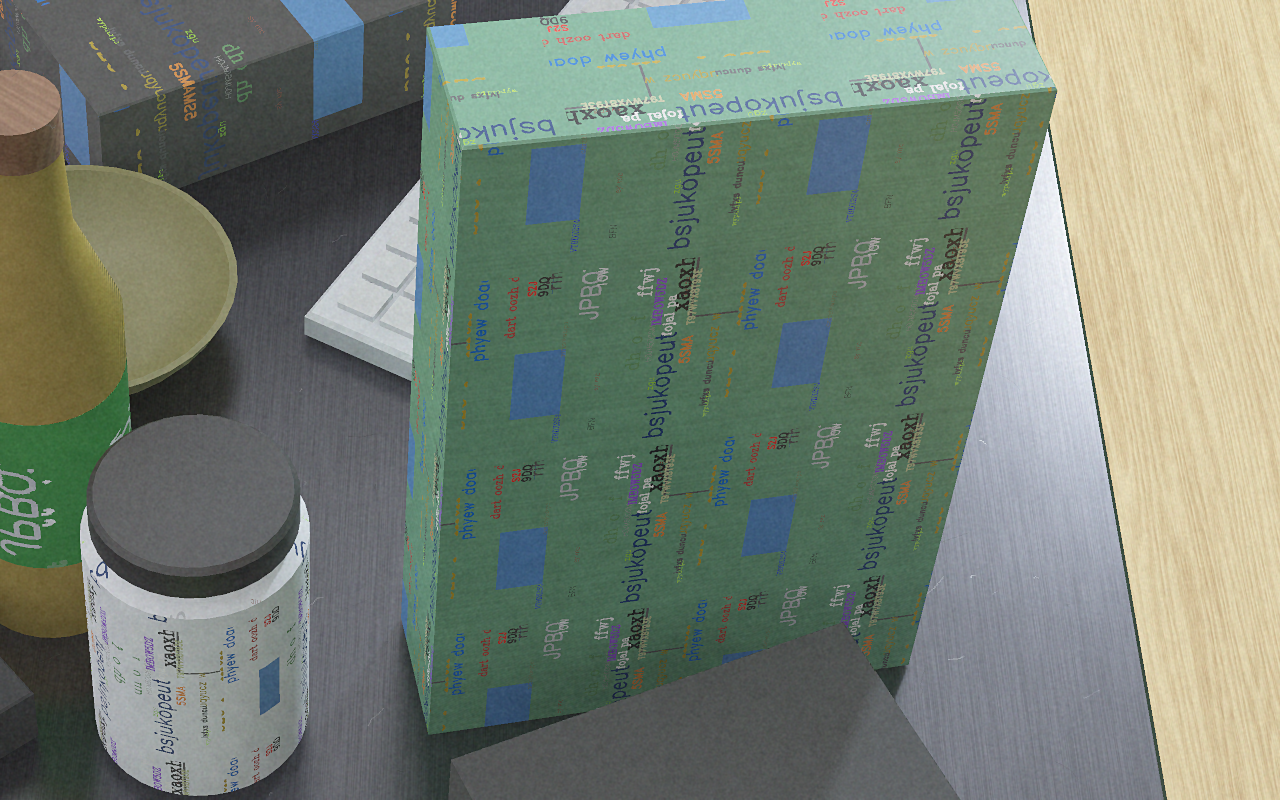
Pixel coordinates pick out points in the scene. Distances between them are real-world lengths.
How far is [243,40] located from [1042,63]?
427 mm

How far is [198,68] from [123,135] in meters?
0.041

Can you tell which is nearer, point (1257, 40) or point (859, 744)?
point (859, 744)

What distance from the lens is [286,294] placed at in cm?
116.1

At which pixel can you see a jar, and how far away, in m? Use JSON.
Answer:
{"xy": [197, 603], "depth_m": 0.917}

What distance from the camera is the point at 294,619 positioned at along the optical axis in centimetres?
95.2

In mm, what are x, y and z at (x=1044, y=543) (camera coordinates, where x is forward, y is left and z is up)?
(1108, -155, -55)

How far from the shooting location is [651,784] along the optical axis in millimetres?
898

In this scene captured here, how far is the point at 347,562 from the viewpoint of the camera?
1072 millimetres

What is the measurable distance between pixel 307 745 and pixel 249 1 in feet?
1.118

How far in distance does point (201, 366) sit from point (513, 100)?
340mm

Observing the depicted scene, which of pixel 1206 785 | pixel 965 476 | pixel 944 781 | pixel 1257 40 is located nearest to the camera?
pixel 944 781

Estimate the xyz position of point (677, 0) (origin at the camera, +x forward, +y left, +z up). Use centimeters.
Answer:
(127.9, -1.7, 17.7)

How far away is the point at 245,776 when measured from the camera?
0.990 metres

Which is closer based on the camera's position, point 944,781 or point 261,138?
point 944,781

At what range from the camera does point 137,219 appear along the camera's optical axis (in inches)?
45.62

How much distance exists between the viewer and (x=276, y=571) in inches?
36.57

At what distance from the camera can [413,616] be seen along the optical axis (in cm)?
102.3
